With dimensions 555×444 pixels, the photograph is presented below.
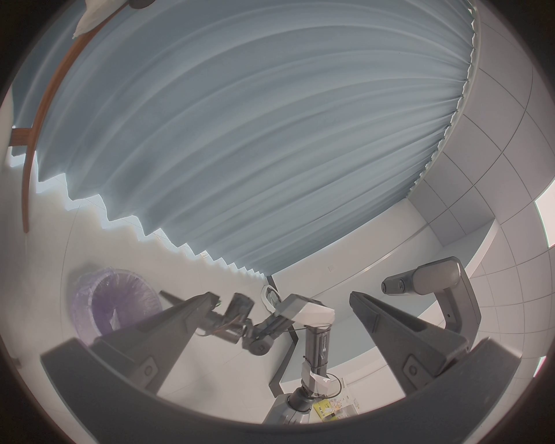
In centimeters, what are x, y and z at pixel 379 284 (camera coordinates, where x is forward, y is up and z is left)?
(180.5, -88.8, -145.7)

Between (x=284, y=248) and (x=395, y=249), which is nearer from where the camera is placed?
(x=284, y=248)

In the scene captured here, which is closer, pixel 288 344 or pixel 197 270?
pixel 197 270

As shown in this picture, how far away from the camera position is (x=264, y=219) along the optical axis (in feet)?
3.12

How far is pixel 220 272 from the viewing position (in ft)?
3.98

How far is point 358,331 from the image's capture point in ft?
4.08

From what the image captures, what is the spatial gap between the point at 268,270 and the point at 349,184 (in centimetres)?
156.5

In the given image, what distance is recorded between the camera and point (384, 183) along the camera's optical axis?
48.00 inches

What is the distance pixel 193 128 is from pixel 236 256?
107.6 centimetres

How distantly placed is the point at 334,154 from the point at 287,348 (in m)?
2.10

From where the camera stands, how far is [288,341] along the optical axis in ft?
5.49

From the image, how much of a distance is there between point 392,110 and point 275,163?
2.289 feet

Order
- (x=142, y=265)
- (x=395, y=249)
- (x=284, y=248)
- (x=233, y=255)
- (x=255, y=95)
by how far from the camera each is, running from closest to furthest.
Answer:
(x=255, y=95), (x=142, y=265), (x=233, y=255), (x=284, y=248), (x=395, y=249)

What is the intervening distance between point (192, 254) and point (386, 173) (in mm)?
1704

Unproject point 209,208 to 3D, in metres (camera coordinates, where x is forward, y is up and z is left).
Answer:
(0.751, 0.075, 0.366)

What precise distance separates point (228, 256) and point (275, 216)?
1.895 ft

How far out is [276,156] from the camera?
580 mm

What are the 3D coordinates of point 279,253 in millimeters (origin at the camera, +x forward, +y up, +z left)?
(1595, -329, -23)

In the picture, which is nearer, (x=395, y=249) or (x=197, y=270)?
(x=197, y=270)

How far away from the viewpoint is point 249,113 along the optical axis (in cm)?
39.6

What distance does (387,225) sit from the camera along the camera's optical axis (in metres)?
2.02

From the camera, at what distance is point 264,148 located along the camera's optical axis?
0.57 m

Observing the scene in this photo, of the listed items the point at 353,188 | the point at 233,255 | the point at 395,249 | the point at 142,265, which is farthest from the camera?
the point at 395,249
